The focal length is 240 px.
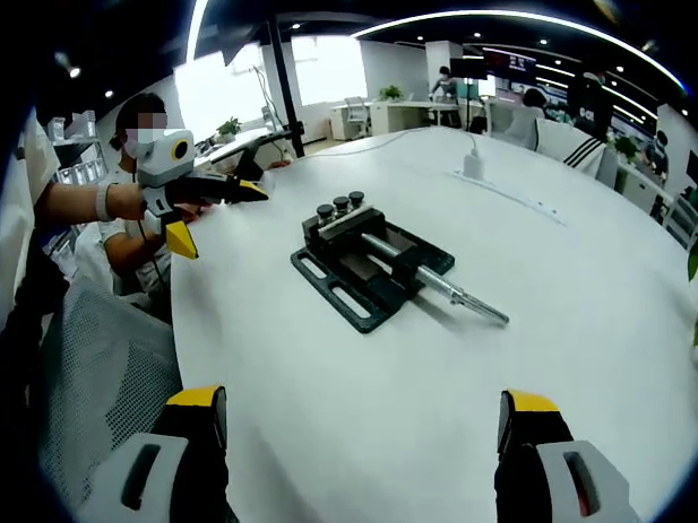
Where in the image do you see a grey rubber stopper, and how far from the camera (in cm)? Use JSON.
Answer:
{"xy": [339, 203], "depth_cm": 26.7}

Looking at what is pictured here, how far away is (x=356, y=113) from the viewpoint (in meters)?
3.817

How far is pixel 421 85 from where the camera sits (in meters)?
4.465

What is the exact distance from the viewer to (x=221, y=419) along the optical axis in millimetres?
75

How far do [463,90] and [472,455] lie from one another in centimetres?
440.1

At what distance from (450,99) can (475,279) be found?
4326mm

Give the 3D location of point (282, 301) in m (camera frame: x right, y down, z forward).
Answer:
(-0.072, 0.042, 0.248)

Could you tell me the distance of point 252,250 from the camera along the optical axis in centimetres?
33.9

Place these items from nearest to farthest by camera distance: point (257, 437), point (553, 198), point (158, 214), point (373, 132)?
point (257, 437), point (158, 214), point (553, 198), point (373, 132)

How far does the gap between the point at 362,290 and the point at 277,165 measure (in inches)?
25.20

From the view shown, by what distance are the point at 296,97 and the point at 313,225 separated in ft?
15.538

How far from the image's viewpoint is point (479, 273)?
233mm

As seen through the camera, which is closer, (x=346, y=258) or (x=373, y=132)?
(x=346, y=258)

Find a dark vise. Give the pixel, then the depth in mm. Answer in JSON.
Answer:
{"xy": [375, 263], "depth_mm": 239}

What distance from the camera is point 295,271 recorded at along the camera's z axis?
28.3 centimetres

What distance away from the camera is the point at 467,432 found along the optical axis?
11.9 centimetres

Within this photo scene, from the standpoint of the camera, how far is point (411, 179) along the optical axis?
0.458 metres

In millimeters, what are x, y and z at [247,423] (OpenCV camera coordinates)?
(-84, 128, 148)

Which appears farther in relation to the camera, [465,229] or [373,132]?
[373,132]
